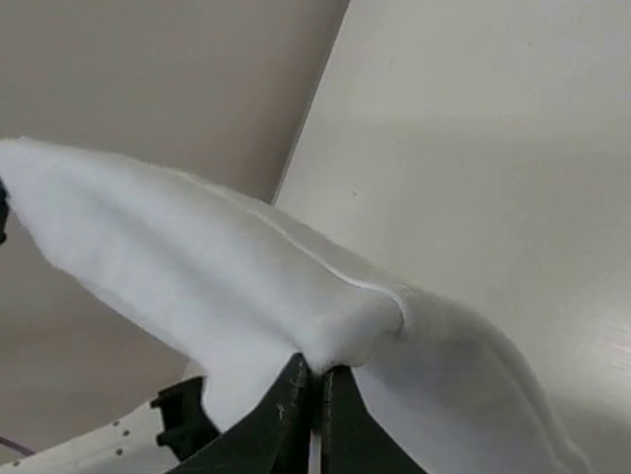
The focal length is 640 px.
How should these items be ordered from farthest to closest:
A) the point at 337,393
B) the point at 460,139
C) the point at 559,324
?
1. the point at 460,139
2. the point at 559,324
3. the point at 337,393

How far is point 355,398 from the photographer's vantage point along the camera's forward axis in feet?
0.364

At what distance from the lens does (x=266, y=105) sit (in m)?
0.965

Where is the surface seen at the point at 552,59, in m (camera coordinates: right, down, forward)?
(0.213, -0.159, 0.569)

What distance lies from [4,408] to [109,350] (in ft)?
0.480

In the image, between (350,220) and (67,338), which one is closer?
(350,220)

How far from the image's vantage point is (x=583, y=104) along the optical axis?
52.5 cm

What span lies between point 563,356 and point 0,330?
67.0 cm

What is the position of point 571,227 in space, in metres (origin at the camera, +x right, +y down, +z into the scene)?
(0.203, -0.008, 0.494)

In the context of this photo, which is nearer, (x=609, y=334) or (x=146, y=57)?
(x=609, y=334)

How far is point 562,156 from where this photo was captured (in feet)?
1.722

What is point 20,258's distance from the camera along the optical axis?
80.4cm

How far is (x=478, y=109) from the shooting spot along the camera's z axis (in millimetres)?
626

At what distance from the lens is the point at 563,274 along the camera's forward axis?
48.5 centimetres

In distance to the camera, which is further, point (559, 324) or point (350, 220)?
point (350, 220)

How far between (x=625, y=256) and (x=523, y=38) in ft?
0.848

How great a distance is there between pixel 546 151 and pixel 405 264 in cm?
17.7

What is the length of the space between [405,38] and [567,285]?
1.336 feet

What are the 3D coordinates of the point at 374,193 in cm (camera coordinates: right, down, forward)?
(6.7, -4.8, 71.8)

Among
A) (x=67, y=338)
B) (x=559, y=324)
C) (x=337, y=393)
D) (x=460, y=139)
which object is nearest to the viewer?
(x=337, y=393)

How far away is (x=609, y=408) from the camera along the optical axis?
1.379 feet

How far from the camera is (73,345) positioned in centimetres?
85.2
